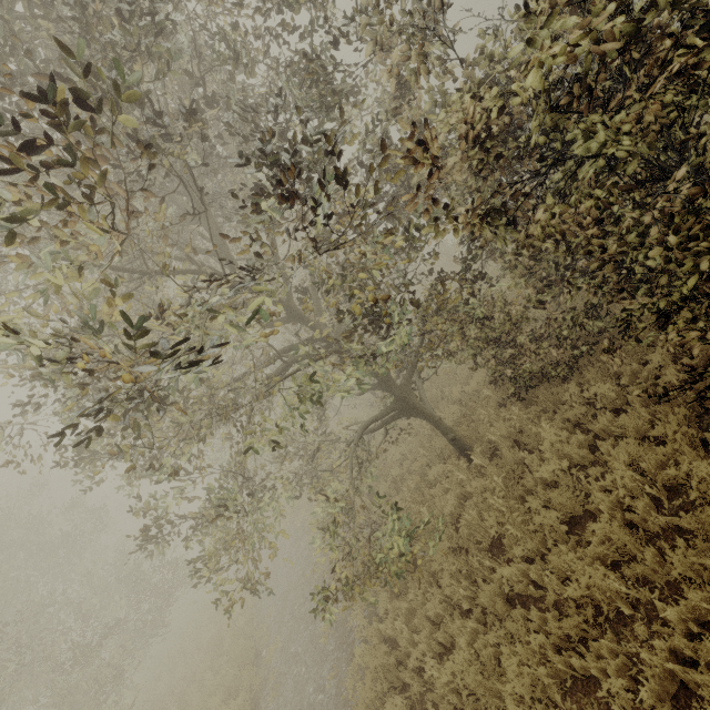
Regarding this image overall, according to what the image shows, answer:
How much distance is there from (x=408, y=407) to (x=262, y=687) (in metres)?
8.60

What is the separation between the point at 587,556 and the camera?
4.85 meters

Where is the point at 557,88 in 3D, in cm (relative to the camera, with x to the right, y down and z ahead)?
(136, -179, 238)

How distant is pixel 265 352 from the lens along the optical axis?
4.59 m

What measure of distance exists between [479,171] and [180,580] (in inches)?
759

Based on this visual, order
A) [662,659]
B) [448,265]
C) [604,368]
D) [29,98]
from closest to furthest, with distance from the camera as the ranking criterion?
[29,98] → [662,659] → [604,368] → [448,265]

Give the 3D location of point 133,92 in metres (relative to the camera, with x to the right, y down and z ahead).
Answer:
(-1.41, -1.67, 2.27)

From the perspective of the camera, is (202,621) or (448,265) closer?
(202,621)

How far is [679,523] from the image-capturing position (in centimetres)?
427

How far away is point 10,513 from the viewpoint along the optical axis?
15.2 m

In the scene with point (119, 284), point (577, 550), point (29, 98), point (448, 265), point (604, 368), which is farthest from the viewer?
point (448, 265)

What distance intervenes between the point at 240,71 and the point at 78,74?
766cm

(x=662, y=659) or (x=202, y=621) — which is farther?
(x=202, y=621)

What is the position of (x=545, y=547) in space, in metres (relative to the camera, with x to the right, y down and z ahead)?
(3.00, 3.03, 5.59)

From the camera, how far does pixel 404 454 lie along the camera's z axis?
1095 centimetres

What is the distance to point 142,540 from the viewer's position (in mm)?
6055

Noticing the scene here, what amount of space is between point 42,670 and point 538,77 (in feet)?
55.5

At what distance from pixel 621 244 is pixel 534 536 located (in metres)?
4.86

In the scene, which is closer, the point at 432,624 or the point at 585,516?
the point at 585,516

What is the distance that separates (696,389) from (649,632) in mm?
3326

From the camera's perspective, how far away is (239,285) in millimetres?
2730

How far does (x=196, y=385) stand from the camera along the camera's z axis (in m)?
3.34

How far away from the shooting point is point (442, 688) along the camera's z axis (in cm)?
514
